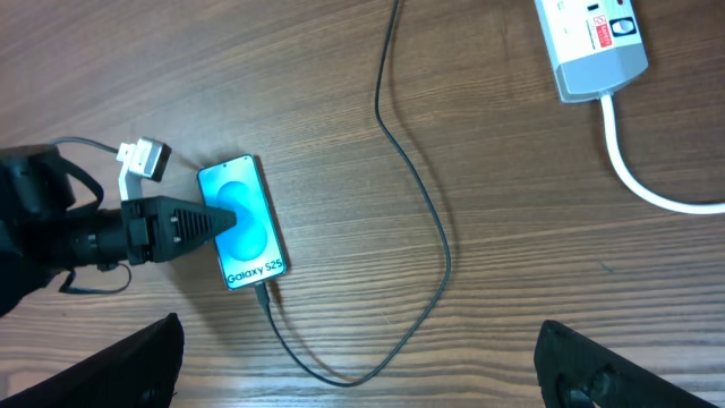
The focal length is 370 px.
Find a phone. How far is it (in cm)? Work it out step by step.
Pixel: (253, 264)
Opposite edges: (223, 164), (257, 281)
Size in the image = sqrt((257 - 223)**2 + (281 - 164)**2) = 122 px
Actual size ~ 14.2 cm
Distance from the camera = focal length * actual size / size in the image = 370 * 14.2 / 122 = 43.1 cm
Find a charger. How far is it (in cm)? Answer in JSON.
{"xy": [590, 27], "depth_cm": 30.6}
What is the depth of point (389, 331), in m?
0.373
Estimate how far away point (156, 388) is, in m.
0.084
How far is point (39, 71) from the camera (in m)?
0.568
